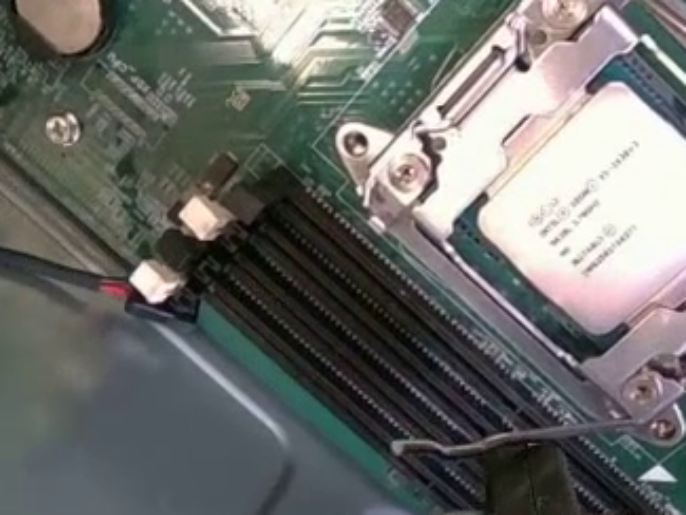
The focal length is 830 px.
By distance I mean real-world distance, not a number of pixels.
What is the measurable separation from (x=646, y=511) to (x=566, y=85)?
0.342 ft

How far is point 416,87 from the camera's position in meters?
0.17

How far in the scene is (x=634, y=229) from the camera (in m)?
0.16

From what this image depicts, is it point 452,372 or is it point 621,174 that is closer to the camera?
point 621,174

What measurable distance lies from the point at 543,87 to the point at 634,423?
0.258 feet

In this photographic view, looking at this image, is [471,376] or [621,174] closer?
[621,174]

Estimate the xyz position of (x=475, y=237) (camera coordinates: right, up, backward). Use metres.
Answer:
(0.029, 0.004, -0.177)

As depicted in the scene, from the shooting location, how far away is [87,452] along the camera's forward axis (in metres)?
0.19

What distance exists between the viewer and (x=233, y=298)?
197 mm

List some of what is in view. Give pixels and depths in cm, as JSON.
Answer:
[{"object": "cpu", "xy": [604, 224], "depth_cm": 16.2}]

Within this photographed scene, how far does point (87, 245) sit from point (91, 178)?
0.02 metres

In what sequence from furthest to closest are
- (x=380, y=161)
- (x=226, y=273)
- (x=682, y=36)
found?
(x=226, y=273) → (x=380, y=161) → (x=682, y=36)

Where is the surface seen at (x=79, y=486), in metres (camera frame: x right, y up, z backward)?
(-0.056, -0.049, -0.187)

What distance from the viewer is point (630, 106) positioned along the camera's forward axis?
0.15m

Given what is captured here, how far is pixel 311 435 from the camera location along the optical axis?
20.7 cm

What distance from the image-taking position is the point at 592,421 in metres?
0.19

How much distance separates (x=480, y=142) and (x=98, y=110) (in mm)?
89

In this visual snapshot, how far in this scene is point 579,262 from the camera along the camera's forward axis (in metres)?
0.17
